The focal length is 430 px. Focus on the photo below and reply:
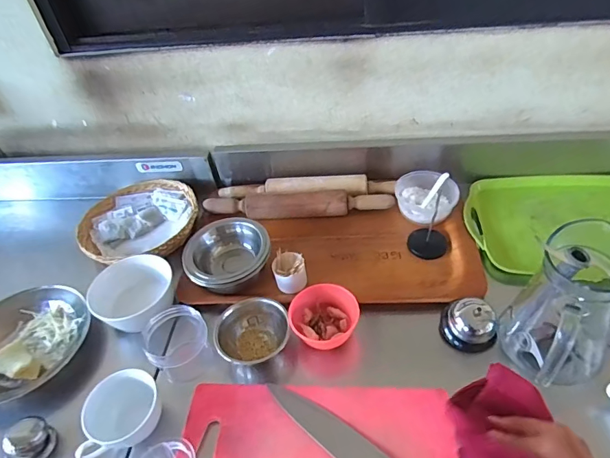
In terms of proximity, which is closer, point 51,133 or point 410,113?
point 410,113

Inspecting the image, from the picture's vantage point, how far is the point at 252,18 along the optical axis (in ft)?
2.71

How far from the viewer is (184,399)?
66.0 cm

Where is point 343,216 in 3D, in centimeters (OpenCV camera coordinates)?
(7.6, -2.5, 84.0)

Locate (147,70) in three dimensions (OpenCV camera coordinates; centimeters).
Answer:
(-30.8, -30.9, 85.0)

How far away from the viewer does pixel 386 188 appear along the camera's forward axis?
0.87 meters

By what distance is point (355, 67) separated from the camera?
0.79m

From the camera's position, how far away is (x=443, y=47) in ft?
2.44

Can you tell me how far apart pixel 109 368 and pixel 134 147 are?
0.49 m

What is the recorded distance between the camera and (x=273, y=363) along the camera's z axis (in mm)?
680

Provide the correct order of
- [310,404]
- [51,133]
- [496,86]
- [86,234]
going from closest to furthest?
[310,404] < [496,86] < [86,234] < [51,133]

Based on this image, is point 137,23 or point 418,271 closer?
point 418,271

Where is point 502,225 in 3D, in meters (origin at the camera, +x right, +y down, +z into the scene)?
(0.370, -0.007, 0.795)

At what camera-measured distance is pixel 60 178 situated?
0.99 meters

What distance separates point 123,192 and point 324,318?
0.56m

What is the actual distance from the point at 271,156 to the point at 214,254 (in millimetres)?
260

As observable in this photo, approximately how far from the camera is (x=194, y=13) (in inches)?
32.46

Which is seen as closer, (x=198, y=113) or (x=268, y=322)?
(x=268, y=322)

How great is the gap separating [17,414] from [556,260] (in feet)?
2.60

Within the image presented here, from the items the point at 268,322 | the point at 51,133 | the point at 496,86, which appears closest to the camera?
the point at 268,322

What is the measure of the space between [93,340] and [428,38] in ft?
2.51

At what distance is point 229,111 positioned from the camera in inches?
34.89

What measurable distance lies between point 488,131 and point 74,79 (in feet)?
2.77
